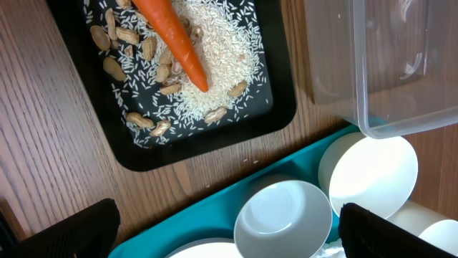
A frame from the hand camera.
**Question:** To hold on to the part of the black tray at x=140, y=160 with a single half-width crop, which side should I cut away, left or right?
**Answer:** Right.

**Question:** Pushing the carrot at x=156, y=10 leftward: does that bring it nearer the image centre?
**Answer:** No.

